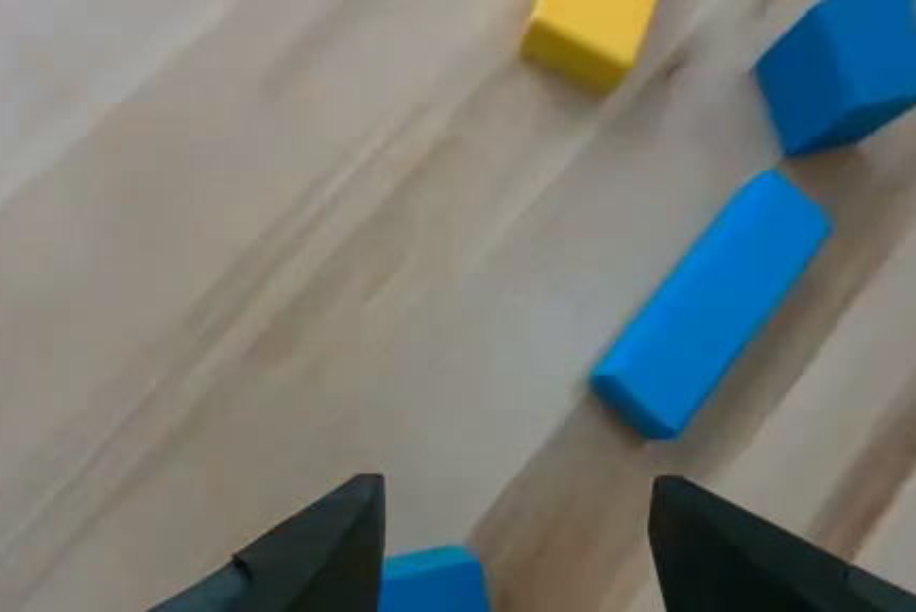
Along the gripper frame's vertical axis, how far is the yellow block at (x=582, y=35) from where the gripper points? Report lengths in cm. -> Move the gripper 8.1 centimetres up.
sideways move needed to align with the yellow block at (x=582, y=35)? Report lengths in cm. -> Estimate: 1.9 centimetres to the right.
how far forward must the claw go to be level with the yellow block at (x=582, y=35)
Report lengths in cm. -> 10.0 centimetres ahead.
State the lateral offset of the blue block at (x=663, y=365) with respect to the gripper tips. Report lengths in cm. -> Close to 3.8 centimetres to the right.
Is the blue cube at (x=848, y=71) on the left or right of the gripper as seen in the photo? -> Right, no doubt.
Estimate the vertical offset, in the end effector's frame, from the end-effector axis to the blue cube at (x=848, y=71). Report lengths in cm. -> Go 7.2 centimetres up.
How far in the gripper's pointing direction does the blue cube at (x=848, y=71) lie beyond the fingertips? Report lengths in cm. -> About 9.5 centimetres, forward only.
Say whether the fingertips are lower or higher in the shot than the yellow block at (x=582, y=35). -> In the shot, the fingertips appear lower than the yellow block at (x=582, y=35).
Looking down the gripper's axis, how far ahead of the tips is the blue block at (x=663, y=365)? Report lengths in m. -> 0.064 metres.
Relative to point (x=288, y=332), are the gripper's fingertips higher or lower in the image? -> In the image, the gripper's fingertips appear lower than point (x=288, y=332).
